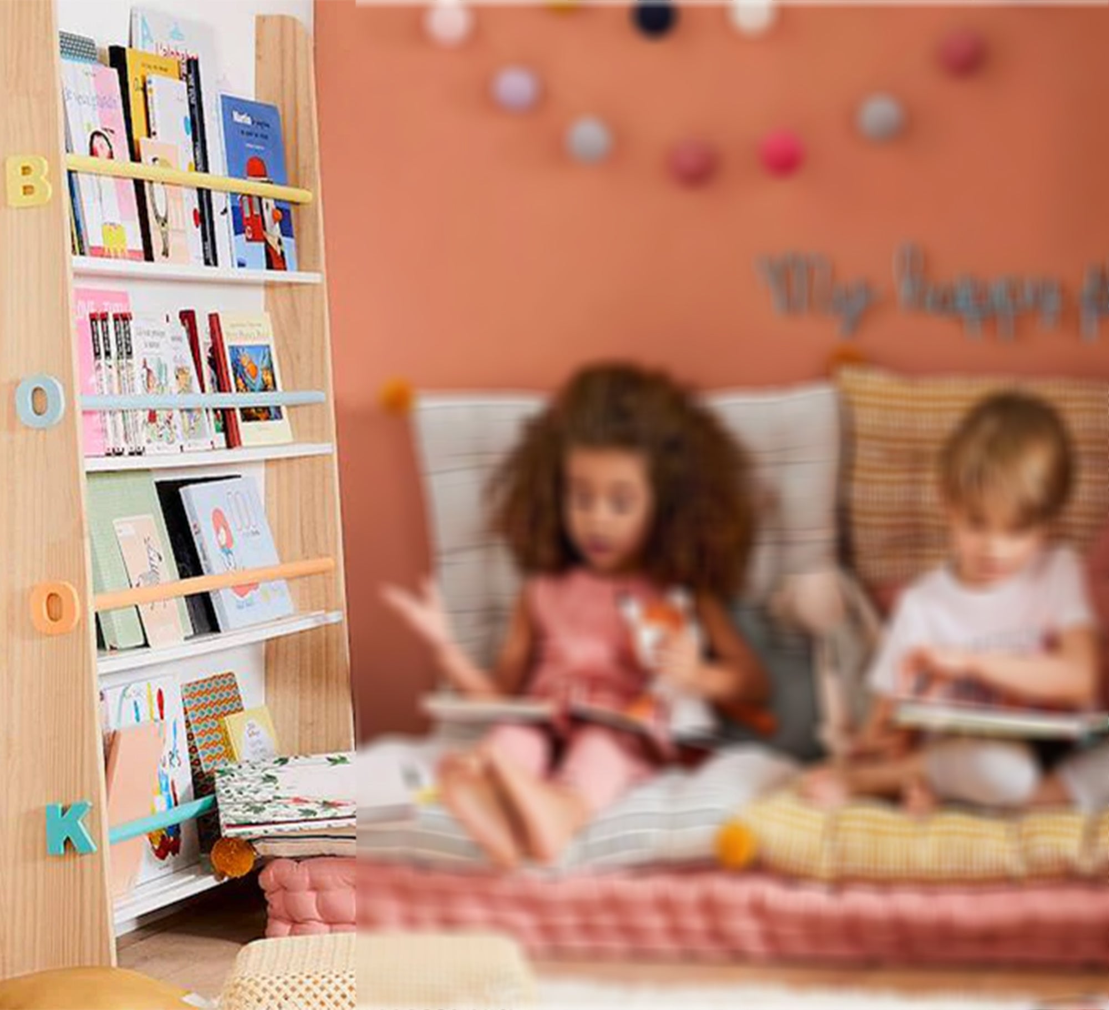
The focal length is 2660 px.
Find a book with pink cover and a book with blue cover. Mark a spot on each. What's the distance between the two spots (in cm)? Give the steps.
Book with pink cover: pixel (131, 793), depth ≈ 338.5 cm
Book with blue cover: pixel (257, 165), depth ≈ 369.8 cm
Difference in the image plane ≈ 84.8 cm
Depth difference = 369.8 - 338.5 = 31.3 cm
Total distance = √(difference in the image plane² + depth difference²) = √(84.8² + 31.3²) = 90.4 cm
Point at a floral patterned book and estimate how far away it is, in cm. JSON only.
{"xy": [287, 797], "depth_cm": 345.1}
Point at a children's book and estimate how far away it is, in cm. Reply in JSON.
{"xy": [199, 109], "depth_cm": 358.4}
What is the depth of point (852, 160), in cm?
149.1
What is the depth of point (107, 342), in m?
3.397
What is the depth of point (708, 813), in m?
1.490
